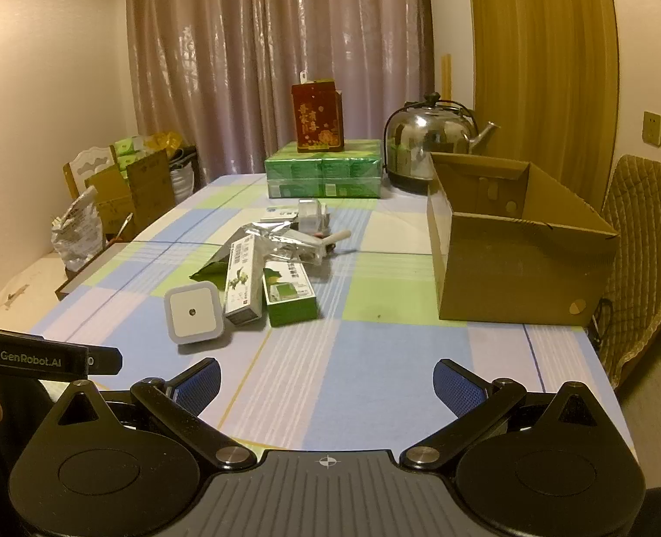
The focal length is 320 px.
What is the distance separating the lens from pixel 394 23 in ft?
4.11

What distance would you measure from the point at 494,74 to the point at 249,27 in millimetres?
1301

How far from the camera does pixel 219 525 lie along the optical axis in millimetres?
36

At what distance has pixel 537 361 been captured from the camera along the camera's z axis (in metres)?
0.28

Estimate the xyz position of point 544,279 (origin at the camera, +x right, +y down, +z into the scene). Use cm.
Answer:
(23.3, 0.9, 29.9)

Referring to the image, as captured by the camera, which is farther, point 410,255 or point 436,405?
point 410,255

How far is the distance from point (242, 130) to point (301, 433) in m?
1.71

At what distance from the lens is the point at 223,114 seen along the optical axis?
1606 mm

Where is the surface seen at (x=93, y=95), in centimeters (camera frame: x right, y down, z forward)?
(-143.5, -108.3, 137.8)

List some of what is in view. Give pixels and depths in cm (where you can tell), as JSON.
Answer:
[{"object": "steel kettle", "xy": [432, 148]}, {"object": "green-and-silver foil pouch", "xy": [224, 261], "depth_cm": 42.8}, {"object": "open cardboard box", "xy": [511, 252], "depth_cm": 29.5}, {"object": "white square night light", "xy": [194, 315], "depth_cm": 32.6}, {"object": "padded chair", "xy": [636, 244]}, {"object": "red carton", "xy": [317, 118], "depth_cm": 68.4}]

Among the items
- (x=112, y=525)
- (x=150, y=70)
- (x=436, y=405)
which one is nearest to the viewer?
(x=112, y=525)

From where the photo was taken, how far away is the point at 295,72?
58.12 inches

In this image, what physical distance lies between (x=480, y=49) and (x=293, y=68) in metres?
1.11

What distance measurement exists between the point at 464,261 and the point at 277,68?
158.1 cm

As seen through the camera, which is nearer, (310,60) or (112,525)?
(112,525)

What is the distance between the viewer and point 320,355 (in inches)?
12.62

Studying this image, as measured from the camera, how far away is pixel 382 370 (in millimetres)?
299

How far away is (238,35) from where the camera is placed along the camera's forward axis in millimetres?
1350
